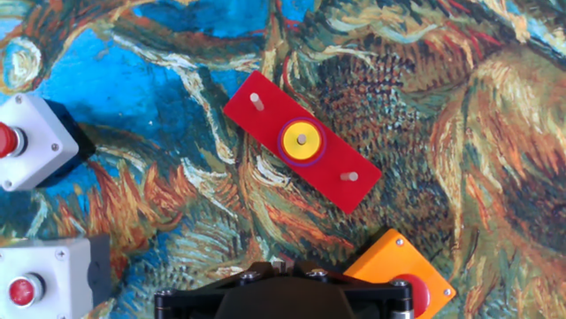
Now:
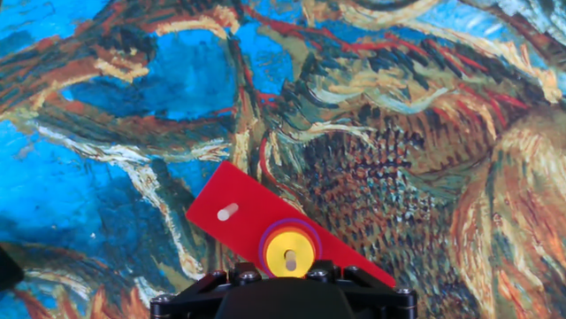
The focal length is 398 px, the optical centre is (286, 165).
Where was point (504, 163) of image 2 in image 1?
[478, 88]
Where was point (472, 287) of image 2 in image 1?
[444, 186]
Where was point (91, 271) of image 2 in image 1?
[147, 150]
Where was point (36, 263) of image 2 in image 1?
[105, 141]
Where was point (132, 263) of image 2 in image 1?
[179, 146]
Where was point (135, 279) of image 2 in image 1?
[181, 159]
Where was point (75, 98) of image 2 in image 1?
[143, 15]
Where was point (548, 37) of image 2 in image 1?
out of view
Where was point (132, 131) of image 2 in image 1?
[185, 43]
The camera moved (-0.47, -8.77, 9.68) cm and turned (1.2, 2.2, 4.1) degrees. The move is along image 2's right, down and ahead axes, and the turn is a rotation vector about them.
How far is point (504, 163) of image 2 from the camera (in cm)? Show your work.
Same point in image 1: (478, 88)
Lens distortion: small
Corrected for the turn = (478, 88) rotated by (-1.2, -2.2, -4.1) degrees = (453, 85)
Parallax in y = 85 − 163 = -78 px
Pixels from centre = 85 − 165 = -80 px
Depth = (focal length × move down − pixels from centre × move ahead) / parallax = (398 × (-8.77) − (-80) × 9.68) / (-78) = (-3490.46 − (-774.4)) / (-78) = -2716.06 / (-78) = 34.8 cm
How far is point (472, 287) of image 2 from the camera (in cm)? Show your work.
Same point in image 1: (444, 186)
Lens distortion: small
Corrected for the turn = (444, 186) rotated by (-1.2, -2.2, -4.1) degrees = (428, 183)
Parallax in y = 183 − 287 = -104 px
Pixels from centre = 183 − 165 = 18 px
Depth = (focal length × move down − pixels from centre × move ahead) / parallax = (398 × (-8.77) − 18 × 9.68) / (-104) = (-3490.46 − 174.24) / (-104) = -3664.7 / (-104) = 35.2 cm
